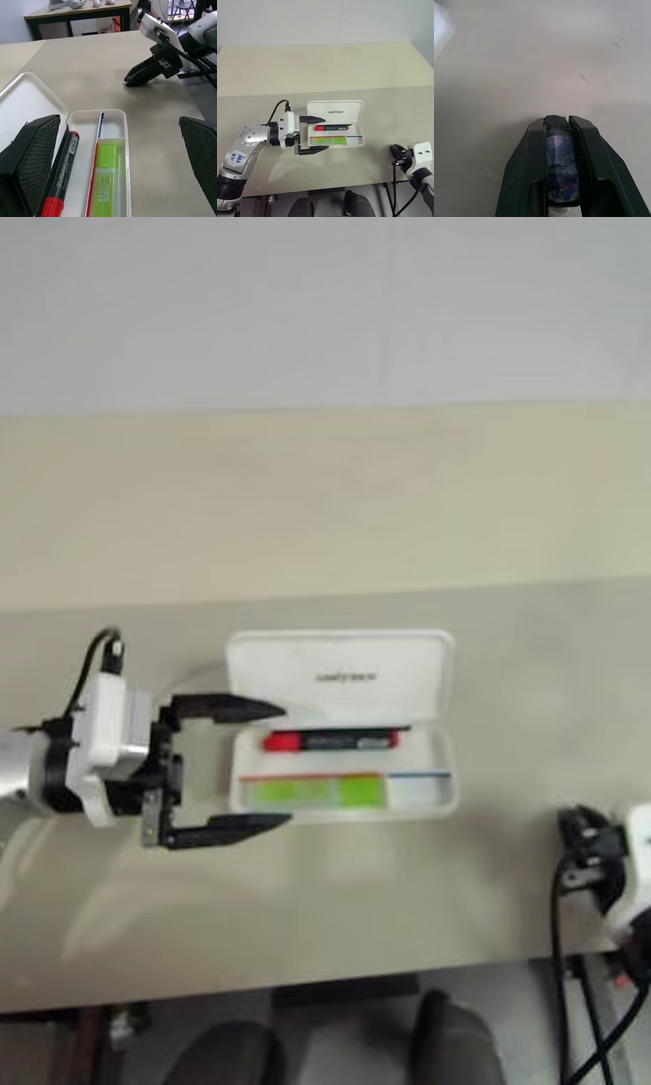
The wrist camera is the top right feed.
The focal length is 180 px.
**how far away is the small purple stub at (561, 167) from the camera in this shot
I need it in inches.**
2.7in.

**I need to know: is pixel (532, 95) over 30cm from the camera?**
Nope.

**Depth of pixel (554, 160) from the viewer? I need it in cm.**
7.0cm.

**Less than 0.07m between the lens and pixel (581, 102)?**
Nope.

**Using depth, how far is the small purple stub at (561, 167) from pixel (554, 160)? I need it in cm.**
0.4cm.

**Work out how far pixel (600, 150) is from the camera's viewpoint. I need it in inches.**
2.6in.

